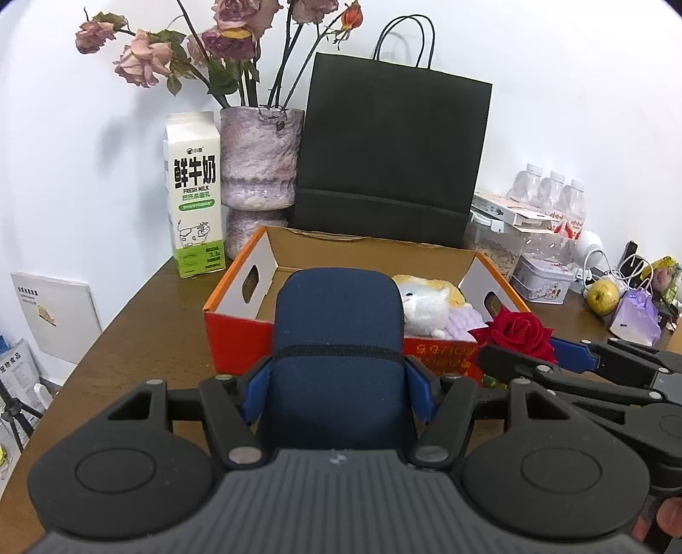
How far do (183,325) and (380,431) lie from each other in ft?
0.950

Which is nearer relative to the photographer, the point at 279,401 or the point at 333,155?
the point at 279,401

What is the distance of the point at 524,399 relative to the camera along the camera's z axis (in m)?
0.079

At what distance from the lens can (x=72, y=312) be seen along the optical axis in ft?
2.125

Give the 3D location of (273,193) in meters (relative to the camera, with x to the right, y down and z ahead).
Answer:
(-0.089, -0.123, 0.414)

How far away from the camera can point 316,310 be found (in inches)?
5.87

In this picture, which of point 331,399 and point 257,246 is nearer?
point 331,399

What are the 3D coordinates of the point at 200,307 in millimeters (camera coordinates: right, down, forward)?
(-169, 28, 364)

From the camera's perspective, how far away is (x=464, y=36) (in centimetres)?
38.6

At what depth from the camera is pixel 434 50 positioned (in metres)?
0.406

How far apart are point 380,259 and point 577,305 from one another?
0.408 m

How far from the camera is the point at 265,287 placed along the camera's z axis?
0.400 meters

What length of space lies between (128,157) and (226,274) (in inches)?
16.80

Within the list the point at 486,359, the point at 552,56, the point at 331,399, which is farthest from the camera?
the point at 552,56

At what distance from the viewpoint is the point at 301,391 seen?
0.400ft

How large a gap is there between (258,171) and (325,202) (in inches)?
3.96

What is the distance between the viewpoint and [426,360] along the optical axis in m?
0.258

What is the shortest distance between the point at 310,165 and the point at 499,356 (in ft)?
1.142

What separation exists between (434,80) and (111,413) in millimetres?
455

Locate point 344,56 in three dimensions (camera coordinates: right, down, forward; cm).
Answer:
(0.7, -29.9, 34.1)

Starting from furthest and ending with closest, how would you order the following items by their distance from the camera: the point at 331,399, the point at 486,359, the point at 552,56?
the point at 552,56, the point at 486,359, the point at 331,399

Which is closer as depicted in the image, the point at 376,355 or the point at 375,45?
the point at 376,355

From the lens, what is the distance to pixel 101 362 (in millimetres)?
255
